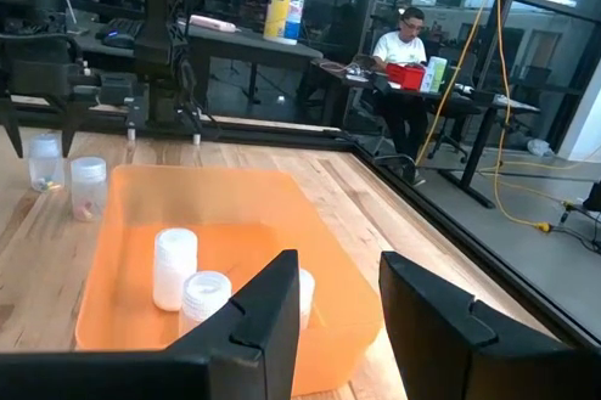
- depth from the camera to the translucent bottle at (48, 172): 44.6 cm
